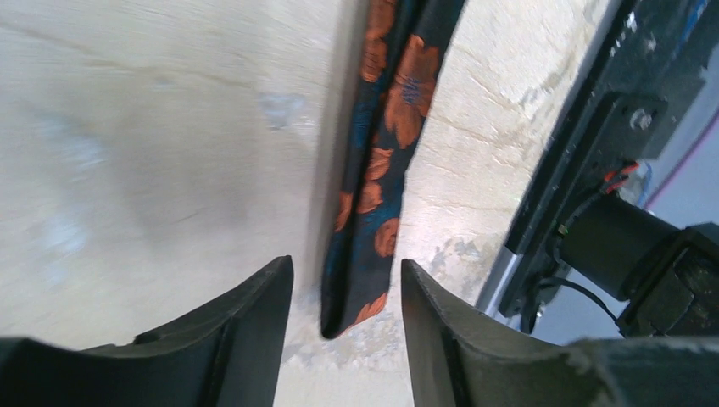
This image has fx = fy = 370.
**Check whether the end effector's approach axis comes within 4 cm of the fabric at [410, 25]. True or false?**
False.

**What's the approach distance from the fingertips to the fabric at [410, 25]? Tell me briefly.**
Estimated 7.6 cm.

